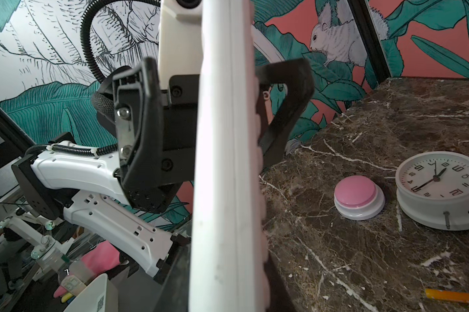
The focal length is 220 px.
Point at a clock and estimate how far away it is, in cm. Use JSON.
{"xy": [446, 192], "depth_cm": 32.1}
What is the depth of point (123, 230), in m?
0.40
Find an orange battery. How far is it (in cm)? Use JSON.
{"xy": [433, 294], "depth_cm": 27.6}
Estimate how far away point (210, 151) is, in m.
0.06
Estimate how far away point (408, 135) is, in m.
0.49
